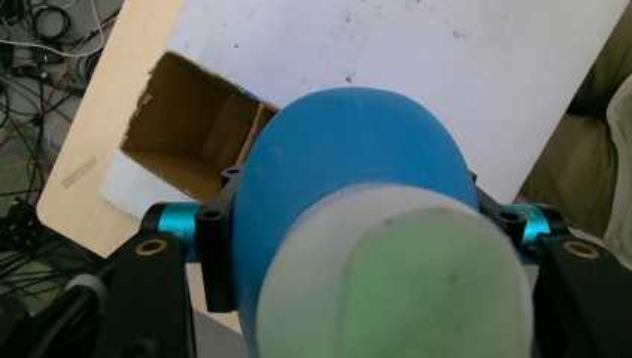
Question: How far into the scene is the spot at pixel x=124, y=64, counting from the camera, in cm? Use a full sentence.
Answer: The spot at pixel x=124, y=64 lies at roughly 46.1cm from the camera.

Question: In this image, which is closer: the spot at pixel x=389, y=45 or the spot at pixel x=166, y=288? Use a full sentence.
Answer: Between the spot at pixel x=389, y=45 and the spot at pixel x=166, y=288, the lens is nearest to the spot at pixel x=166, y=288.

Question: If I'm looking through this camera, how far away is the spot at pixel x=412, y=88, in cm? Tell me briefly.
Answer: The scene depth at the spot at pixel x=412, y=88 is 41.3cm.

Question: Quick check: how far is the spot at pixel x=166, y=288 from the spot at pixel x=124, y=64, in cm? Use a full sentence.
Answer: A straight line from the spot at pixel x=166, y=288 to the spot at pixel x=124, y=64 would be 49.7cm long.

